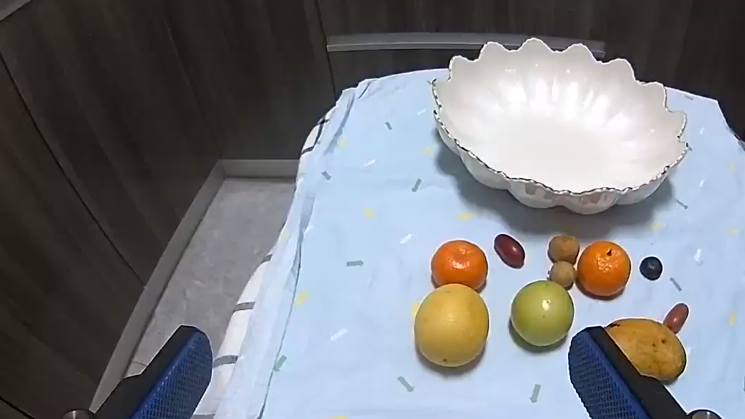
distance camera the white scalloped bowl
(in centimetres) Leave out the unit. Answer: 49.7
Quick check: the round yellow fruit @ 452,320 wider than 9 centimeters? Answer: no
